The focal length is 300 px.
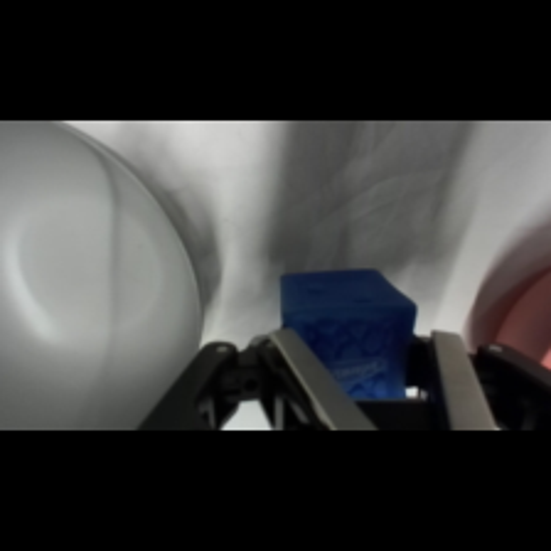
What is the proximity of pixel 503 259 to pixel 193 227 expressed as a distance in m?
0.197

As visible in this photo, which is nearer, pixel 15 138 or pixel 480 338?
pixel 15 138

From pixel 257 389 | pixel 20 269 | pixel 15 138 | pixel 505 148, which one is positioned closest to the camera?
pixel 257 389

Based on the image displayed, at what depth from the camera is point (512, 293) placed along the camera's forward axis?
0.643ft

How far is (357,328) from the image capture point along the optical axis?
0.121 meters

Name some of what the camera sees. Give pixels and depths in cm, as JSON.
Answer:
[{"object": "blue cube", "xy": [348, 325], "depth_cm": 12.0}, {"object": "grey bowl", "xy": [87, 284], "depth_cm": 19.8}]

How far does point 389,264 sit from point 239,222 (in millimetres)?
99

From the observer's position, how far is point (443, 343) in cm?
10.5

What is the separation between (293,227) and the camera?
184 mm

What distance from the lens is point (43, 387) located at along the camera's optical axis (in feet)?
0.632

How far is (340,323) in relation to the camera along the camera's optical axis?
4.73 inches

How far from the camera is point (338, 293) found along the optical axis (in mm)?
133

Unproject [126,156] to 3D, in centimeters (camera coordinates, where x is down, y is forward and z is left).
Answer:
(-7.2, 17.3, 8.7)

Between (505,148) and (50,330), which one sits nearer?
(505,148)

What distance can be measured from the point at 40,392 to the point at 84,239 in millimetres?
102

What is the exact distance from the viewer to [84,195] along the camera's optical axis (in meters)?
0.180

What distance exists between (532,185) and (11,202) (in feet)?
1.020

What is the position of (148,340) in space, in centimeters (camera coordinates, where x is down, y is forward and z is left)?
(4.2, 20.4, 8.7)
